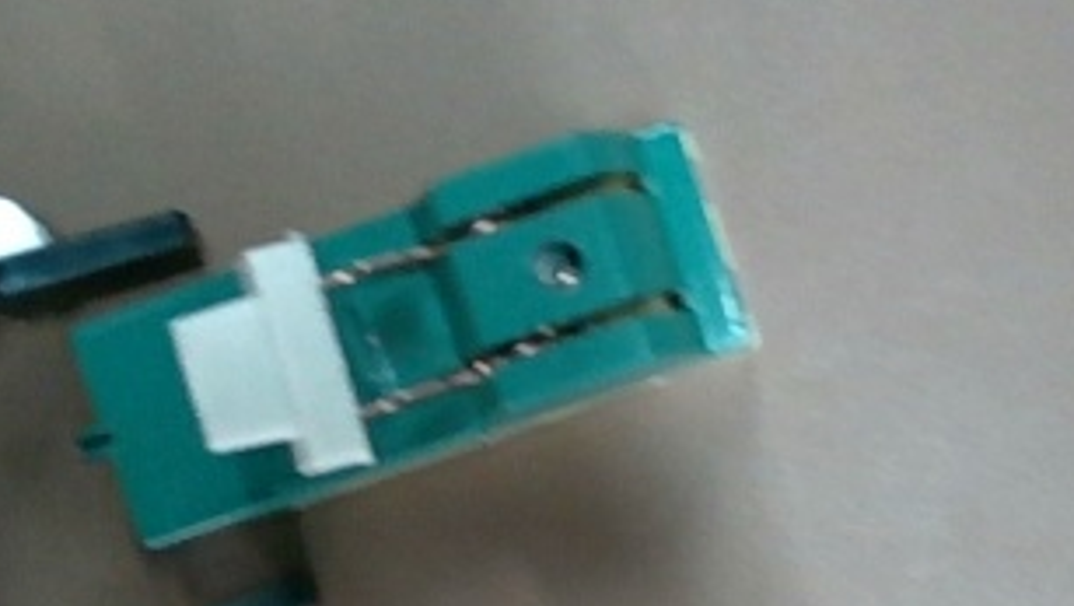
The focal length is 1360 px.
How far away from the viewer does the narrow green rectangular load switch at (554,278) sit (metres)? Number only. 0.231
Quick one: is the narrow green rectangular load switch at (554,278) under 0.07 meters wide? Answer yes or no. Yes
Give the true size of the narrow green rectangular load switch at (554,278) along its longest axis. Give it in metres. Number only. 0.125
